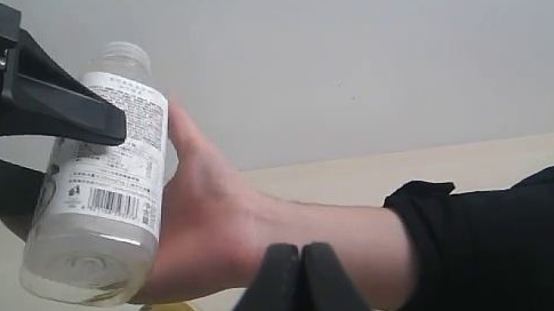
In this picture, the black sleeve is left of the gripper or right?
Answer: right
